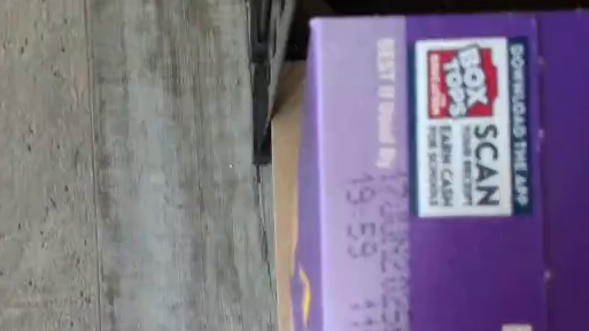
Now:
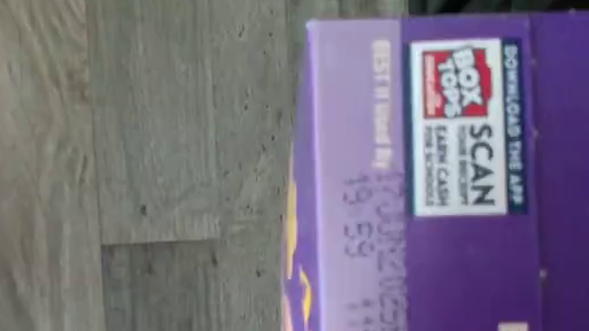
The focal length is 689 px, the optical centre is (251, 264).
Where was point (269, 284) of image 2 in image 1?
out of view
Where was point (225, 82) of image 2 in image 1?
[0, 112]
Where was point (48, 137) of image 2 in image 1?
out of view
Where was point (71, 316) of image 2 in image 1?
out of view
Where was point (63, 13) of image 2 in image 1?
out of view
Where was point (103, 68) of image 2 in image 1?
out of view
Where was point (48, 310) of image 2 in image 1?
out of view
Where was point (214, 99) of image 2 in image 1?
out of view
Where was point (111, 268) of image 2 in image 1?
out of view
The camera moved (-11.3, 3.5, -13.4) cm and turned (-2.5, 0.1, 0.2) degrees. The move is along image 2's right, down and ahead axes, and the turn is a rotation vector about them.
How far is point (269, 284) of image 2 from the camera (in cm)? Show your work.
Match in image 1: out of view, so can't triangulate
Depth ≈ 49.6 cm
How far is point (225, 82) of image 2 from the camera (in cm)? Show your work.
Match in image 1: (0, 112)
Lens distortion: small
With the camera's turn undone = (0, 112) rotated by (2.5, -0.1, -0.2) degrees = (-5, 81)
Shift in x = -5 - 225 = -230 px
Pixels from centre = -5 - 251 = -256 px
Depth = (focal length * move right - pixels from centre * move ahead) / shift = (689 * (-11.3) - (-256) * (-13.4)) / (-230) = (-7785.7 - 3430.4) / (-230) = -11216.1 / (-230) = 48.8 cm
